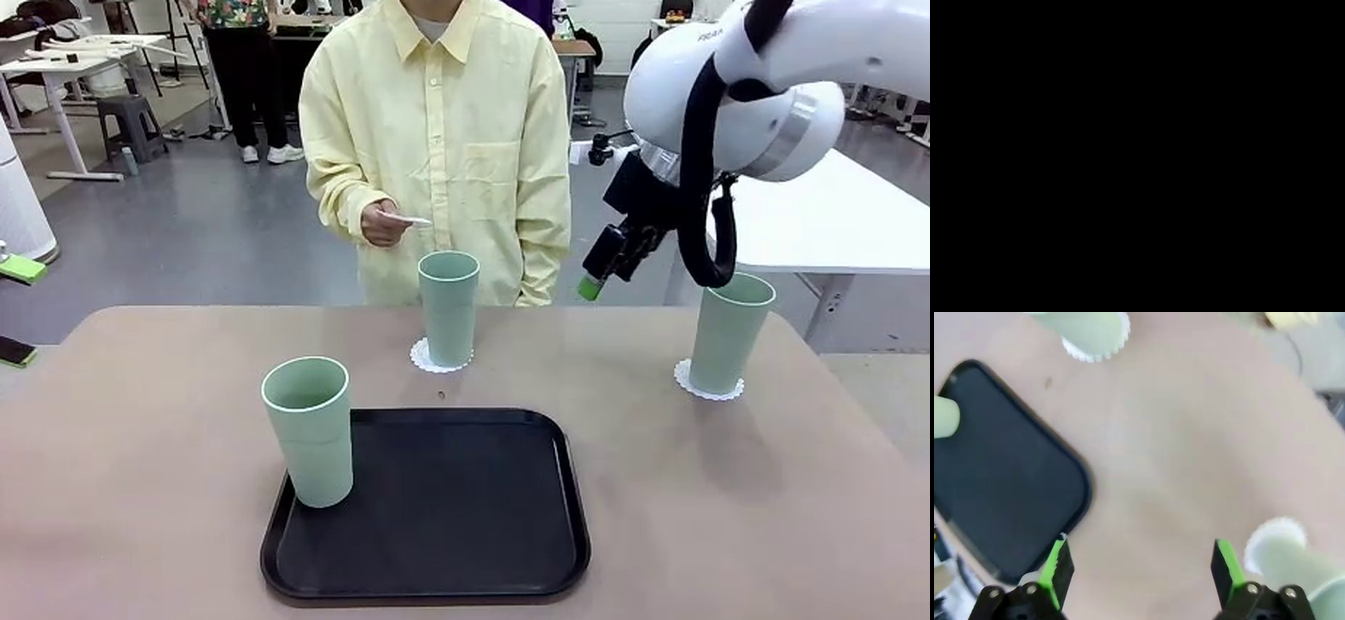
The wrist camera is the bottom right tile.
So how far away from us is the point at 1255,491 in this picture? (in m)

It's about 0.310 metres away.

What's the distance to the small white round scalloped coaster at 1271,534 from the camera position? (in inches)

Around 12.2 inches.

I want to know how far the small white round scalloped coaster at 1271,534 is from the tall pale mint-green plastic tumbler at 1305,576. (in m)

Best guess: 0.130 metres.

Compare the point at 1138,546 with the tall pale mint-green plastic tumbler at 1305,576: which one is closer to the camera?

Closer: the tall pale mint-green plastic tumbler at 1305,576

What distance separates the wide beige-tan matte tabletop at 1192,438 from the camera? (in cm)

Close to 31.4 centimetres.

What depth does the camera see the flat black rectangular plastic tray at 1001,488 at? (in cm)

Depth: 35.0 centimetres.

